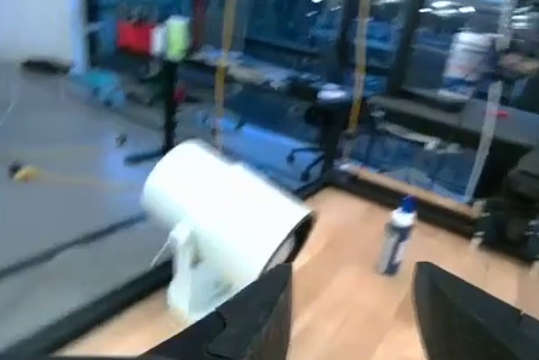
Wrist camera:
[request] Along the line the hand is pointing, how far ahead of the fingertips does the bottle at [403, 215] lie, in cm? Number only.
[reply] 40.7
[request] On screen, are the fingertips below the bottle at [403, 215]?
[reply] yes
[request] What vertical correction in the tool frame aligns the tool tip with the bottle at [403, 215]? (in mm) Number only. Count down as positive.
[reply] +130
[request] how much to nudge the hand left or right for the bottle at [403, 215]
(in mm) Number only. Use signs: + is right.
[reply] +110
